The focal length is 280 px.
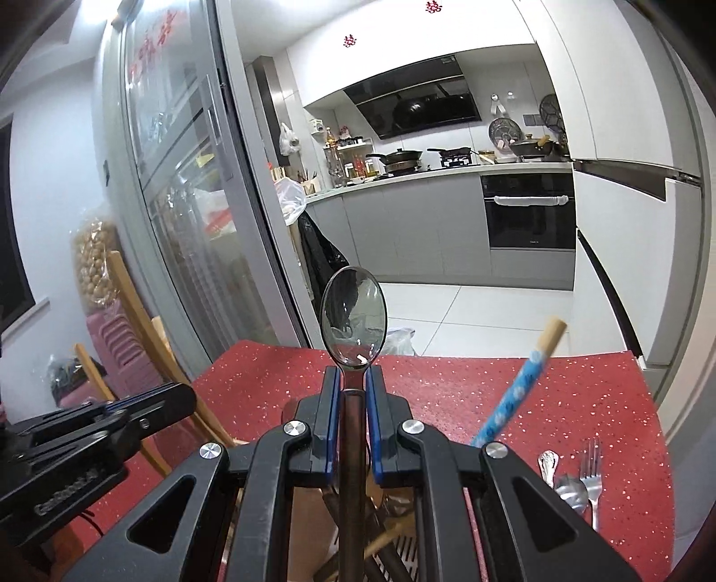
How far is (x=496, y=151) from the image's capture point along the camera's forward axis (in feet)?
5.16

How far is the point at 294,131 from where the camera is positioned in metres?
2.02

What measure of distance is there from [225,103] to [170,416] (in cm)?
47.5

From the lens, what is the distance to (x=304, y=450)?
0.07m

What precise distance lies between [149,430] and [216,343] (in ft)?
3.31

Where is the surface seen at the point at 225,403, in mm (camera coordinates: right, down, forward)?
(-209, 162, 406)

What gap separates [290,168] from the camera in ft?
7.01

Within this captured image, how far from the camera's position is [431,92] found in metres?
1.53

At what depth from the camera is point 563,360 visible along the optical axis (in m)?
0.29

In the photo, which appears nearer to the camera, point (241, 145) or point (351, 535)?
point (351, 535)

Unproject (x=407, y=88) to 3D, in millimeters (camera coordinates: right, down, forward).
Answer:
(416, -1590, 1525)

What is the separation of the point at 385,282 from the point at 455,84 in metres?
1.65

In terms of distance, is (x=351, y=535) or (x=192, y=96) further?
(x=192, y=96)

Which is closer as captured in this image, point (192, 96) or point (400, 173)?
point (192, 96)

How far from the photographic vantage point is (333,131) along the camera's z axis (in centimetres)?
210.7

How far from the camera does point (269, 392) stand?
0.41 metres

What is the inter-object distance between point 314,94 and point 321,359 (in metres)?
2.21

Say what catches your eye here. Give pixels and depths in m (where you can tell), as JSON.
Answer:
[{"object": "blue patterned chopstick", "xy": [515, 399], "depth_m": 0.081}, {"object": "red speckled table", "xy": [582, 390]}, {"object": "metal spoon", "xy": [573, 492]}, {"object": "fork", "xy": [592, 470]}]
